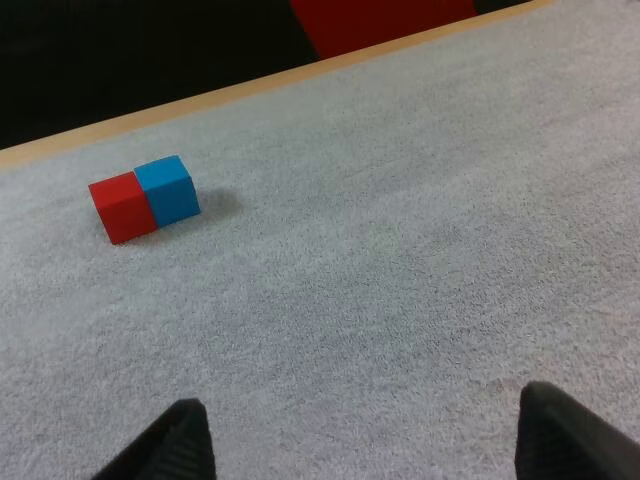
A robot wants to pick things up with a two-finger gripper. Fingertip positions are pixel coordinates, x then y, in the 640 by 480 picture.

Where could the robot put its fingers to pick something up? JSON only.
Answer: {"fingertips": [[95, 227], [204, 197]]}

